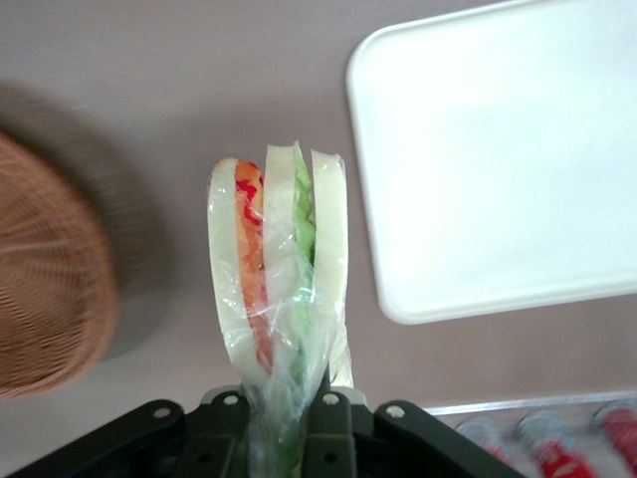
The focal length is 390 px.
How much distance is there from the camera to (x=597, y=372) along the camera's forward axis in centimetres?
42.5

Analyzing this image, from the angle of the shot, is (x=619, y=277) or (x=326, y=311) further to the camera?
(x=619, y=277)

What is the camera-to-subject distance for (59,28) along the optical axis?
28.8cm

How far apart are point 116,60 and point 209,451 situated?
1.026 ft

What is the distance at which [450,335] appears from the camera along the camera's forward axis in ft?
1.333

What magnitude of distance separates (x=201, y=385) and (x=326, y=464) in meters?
0.404

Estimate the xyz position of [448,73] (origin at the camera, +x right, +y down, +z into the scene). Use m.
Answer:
(0.098, -0.132, 0.295)

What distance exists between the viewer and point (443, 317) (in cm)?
39.3

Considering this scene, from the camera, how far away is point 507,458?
1.478 feet

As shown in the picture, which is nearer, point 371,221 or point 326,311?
point 326,311

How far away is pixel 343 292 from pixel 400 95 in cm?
22.0

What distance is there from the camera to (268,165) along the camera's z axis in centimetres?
15.3

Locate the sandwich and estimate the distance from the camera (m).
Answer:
(279, 289), 0.129 m

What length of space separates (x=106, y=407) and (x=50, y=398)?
0.218 ft

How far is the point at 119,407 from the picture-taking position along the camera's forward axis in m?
0.463

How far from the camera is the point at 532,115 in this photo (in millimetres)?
308

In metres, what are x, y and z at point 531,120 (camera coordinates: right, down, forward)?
(0.170, -0.100, 0.310)

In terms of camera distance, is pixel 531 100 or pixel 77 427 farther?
pixel 77 427
